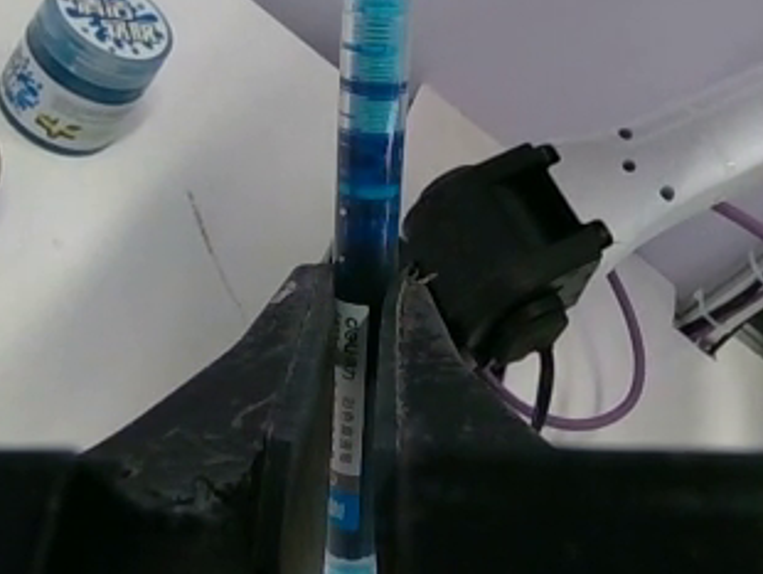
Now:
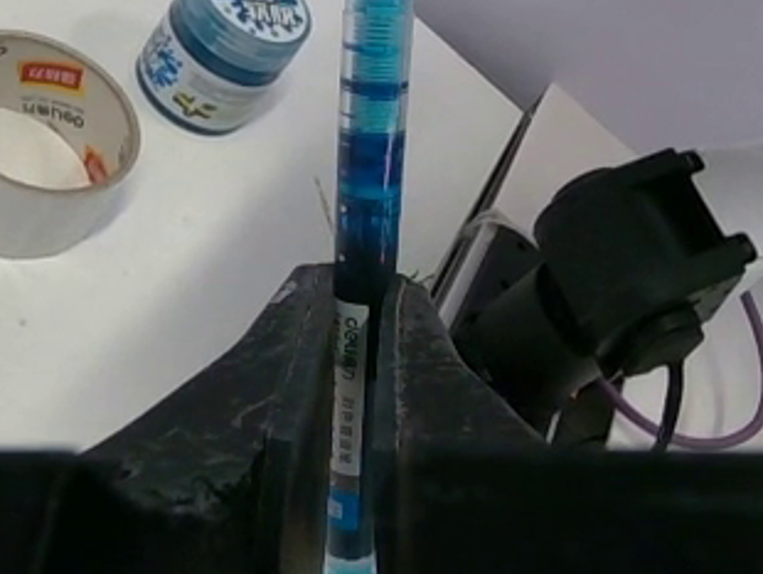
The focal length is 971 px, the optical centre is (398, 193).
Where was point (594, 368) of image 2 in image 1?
[470, 359]
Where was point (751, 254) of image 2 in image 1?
[607, 240]
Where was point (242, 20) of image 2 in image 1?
[101, 40]
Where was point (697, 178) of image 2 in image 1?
[554, 170]
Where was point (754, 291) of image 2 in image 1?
[621, 274]
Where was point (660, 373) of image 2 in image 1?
[533, 359]
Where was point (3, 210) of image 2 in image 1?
out of view
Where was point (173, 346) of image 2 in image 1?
[48, 370]
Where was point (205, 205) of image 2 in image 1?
[74, 227]
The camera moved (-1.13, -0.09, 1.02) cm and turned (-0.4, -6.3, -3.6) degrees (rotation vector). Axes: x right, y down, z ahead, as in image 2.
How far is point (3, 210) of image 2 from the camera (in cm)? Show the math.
Match in image 1: out of view, so can't triangulate
Estimated depth: about 36.6 cm
